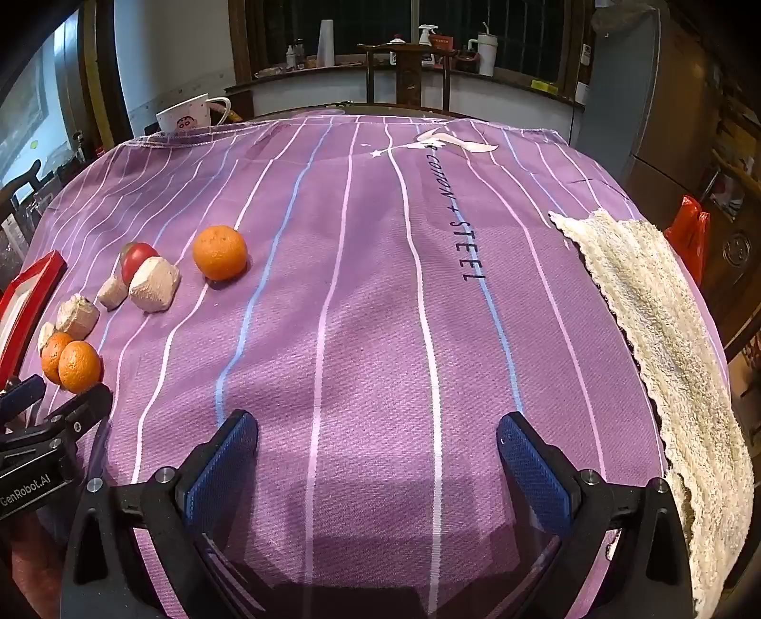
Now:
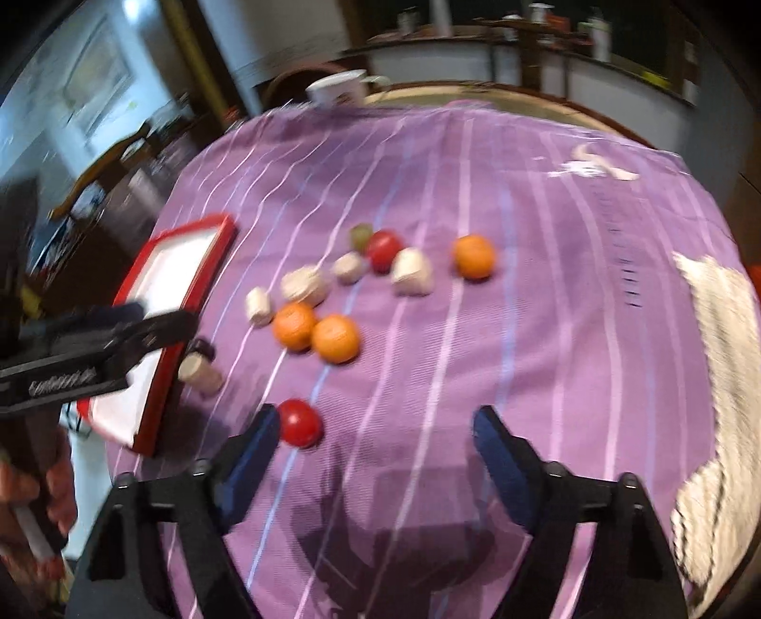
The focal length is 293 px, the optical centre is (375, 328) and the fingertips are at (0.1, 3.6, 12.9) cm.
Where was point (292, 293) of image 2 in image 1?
[60, 323]
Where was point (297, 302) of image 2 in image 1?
[60, 332]
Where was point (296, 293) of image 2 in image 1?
[62, 322]
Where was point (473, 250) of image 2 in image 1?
[204, 244]
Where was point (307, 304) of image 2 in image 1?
[73, 334]
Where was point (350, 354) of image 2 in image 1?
[82, 384]
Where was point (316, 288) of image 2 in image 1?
[77, 316]
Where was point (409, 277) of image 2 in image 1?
[139, 290]
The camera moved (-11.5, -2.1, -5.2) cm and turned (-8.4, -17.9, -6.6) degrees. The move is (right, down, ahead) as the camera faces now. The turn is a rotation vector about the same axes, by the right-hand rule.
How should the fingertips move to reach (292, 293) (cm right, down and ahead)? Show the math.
In image 1: (60, 323)
Lens distortion: too large to triangulate
Estimated depth ~ 23.0 cm
Right of the camera ~ -6.8 cm
Down from the camera ~ -2.8 cm
Offset = (right, down, depth) - fingertips = (-6.8, -2.8, 23.0) - (0.1, 3.6, 12.9) = (-6.9, -6.4, 10.1) cm
Between the fingers? no
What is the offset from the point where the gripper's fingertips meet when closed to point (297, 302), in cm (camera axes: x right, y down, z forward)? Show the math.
In image 1: (60, 332)
Lens distortion: too large to triangulate
Estimated depth ~ 23.1 cm
Right of the camera ~ -6.4 cm
Down from the camera ~ -2.1 cm
Offset = (right, down, depth) - fingertips = (-6.4, -2.1, 23.1) - (0.1, 3.6, 12.9) = (-6.5, -5.7, 10.2) cm
Between the fingers? no
